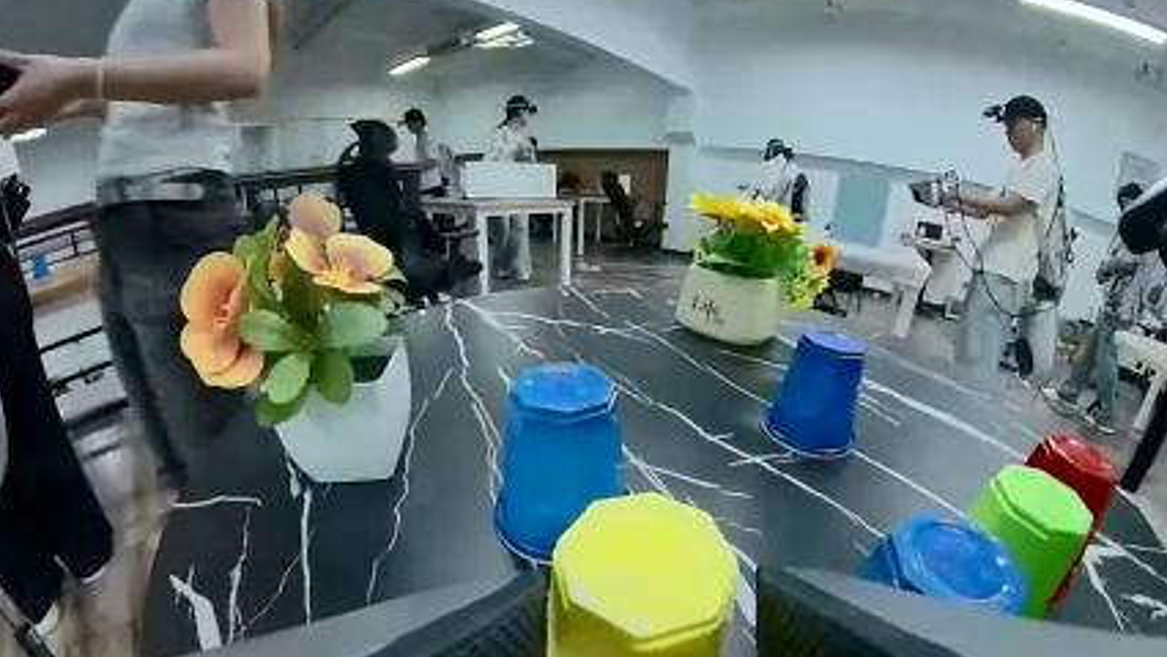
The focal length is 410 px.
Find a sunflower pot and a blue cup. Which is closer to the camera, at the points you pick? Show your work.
Sunflower pot: pixel (719, 307), depth ≈ 47.2 cm
Blue cup: pixel (809, 420), depth ≈ 28.3 cm
Depths: 28.3 < 47.2
Closer: blue cup
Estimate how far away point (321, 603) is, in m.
0.144
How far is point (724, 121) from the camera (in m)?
4.604
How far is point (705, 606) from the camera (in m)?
0.084
